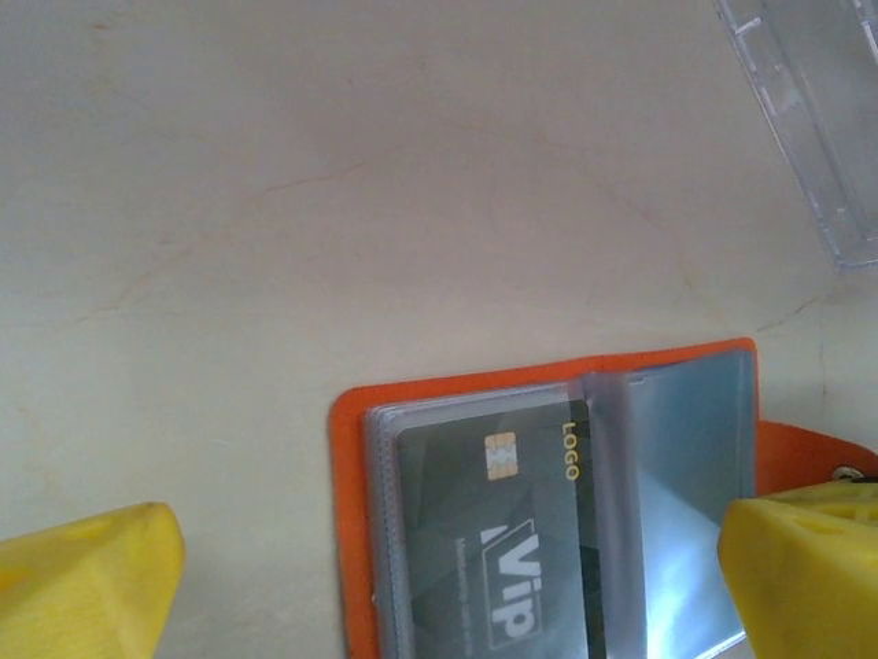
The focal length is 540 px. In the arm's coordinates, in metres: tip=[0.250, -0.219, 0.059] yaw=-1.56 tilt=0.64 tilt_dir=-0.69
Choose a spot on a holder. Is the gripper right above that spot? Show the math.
Holder: pixel (350, 523)
Where the gripper would land: (384, 483)
Offset right in the picture ≈ -0.006 m
Offset up in the picture ≈ -0.011 m
Picture right, in the arm's axes = (cos(yaw), sin(yaw)) = (cos(-1.56), sin(-1.56)) = (0.011, -1.000)
Picture up, in the arm's axes = (-sin(yaw), cos(yaw)) = (1.000, 0.011)
Move = offset right · picture right + offset up · picture up = -0.006 · (0.011, -1.000) + (-0.011) · (1.000, 0.011) = (-0.011, 0.006) m
New position = tip + move = (0.250, -0.219) + (-0.011, 0.006) = (0.239, -0.213) m
Length of the move = √((-0.011)² + 0.006²) = 0.013 m
Lined up (within 0.02 m)? 0.013 < 0.02, so yes
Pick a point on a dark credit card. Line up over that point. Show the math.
Dark credit card: pixel (508, 541)
Where the gripper would land: (384, 483)
Offset right in the picture ≈ 0.032 m
Offset up in the picture ≈ -0.017 m
Picture right, in the arm's axes = (cos(yaw), sin(yaw)) = (cos(-1.56), sin(-1.56)) = (0.011, -1.000)
Picture up, in the arm's axes = (-sin(yaw), cos(yaw)) = (1.000, 0.011)
Move = offset right · picture right + offset up · picture up = 0.032 · (0.011, -1.000) + (-0.017) · (1.000, 0.011) = (-0.017, -0.032) m
New position = tip + move = (0.250, -0.219) + (-0.017, -0.032) = (0.233, -0.251) m
Length of the move = √((-0.017)² + (-0.032)²) = 0.036 m
Lined up already (within 0.02 m)? 0.036 ≥ 0.02, so no
